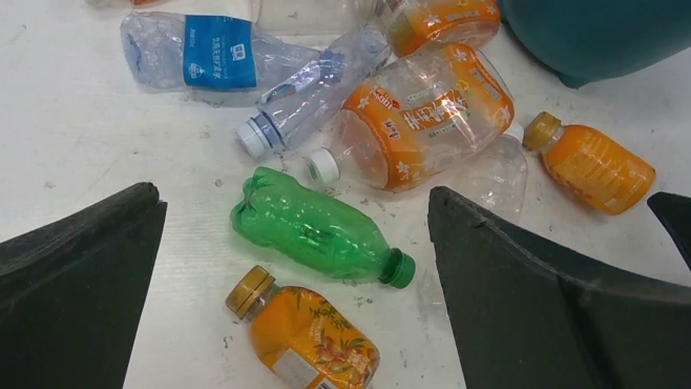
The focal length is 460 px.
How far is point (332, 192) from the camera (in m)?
0.42
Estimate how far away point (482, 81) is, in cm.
41.9
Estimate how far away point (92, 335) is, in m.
0.10
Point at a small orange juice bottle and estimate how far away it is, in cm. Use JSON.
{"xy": [590, 163], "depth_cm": 43.8}
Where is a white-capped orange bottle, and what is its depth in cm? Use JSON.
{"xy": [426, 113], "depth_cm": 40.1}
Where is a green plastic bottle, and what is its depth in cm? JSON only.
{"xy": [287, 218], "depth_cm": 35.1}
